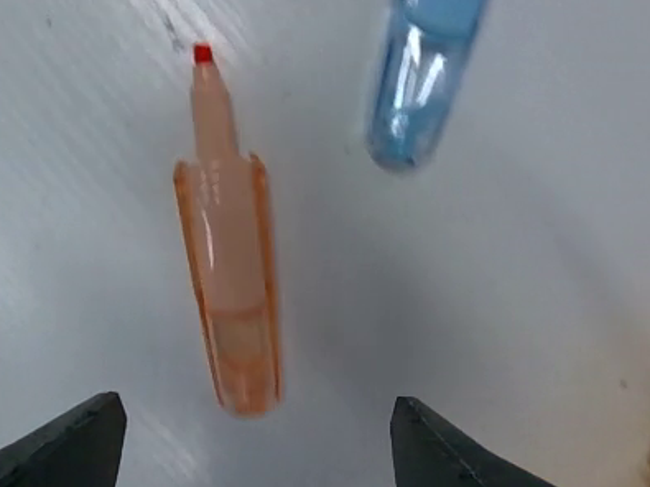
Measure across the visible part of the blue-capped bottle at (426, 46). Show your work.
Real size ≈ 2.3 cm
Edge pixels: (388, 35), (466, 59)
Apparent size = √((466 − 388)² + (59 − 35)²) = 82 px
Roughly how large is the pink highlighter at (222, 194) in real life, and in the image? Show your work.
Real size ≈ 11.7 cm
Edge pixels: (199, 43), (256, 414)
Apparent size = √((256 − 199)² + (414 − 43)²) = 375 px
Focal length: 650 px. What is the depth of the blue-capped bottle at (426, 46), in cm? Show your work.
Depth = focal length × real size / apparent size = 650 × 2.3 / 82 = 18.2 cm
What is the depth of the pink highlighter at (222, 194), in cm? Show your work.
Depth = focal length × real size / apparent size = 650 × 11.7 / 375 = 20.3 cm
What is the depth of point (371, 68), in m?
0.190
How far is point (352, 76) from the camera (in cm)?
19.0
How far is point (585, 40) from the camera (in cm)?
19.2
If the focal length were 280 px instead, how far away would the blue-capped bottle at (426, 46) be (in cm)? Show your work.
Depth = focal length × real size / apparent size = 280 × 2.3 / 82 = 7.9 cm
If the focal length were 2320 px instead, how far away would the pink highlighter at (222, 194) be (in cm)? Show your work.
Depth = focal length × real size / apparent size = 2320 × 11.7 / 375 = 72.4 cm
